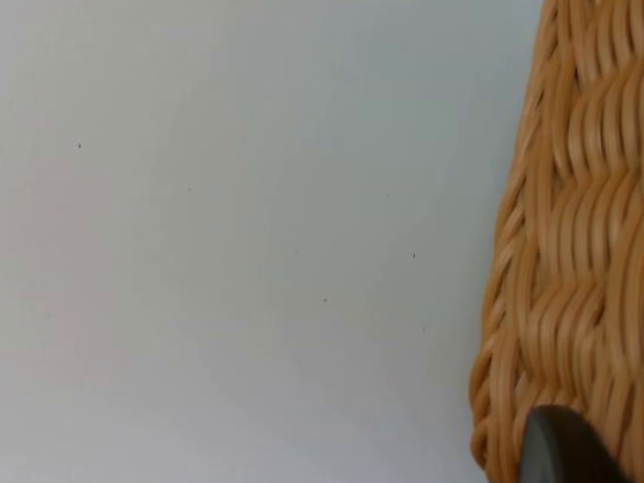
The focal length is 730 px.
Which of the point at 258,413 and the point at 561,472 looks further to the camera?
the point at 258,413

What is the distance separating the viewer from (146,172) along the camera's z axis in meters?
0.236

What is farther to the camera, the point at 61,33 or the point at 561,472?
the point at 61,33

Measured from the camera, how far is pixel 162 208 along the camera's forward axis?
0.237m

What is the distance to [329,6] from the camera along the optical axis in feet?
0.899

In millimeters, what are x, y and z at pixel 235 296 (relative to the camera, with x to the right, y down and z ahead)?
(-29, 18, 247)

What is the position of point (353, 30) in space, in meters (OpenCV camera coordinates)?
(0.012, -0.080, 0.278)

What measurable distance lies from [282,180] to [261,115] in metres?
0.024

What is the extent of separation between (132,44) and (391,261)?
0.391 feet

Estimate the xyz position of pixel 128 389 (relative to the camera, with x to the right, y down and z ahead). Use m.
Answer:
(-0.059, 0.046, 0.228)

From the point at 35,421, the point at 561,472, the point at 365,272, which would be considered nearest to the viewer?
the point at 561,472

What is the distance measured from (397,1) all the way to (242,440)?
6.91 inches

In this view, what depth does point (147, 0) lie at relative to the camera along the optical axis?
240 millimetres

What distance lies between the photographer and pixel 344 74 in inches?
10.81

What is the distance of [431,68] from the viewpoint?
29.4 cm

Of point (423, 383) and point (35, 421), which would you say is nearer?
point (35, 421)

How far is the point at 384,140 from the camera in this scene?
281 millimetres

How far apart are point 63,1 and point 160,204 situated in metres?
0.067

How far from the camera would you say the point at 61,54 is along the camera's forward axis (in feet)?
0.742

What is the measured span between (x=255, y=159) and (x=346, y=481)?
119 mm

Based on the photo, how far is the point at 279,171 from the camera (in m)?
0.258

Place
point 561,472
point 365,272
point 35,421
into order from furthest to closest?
point 365,272 → point 35,421 → point 561,472
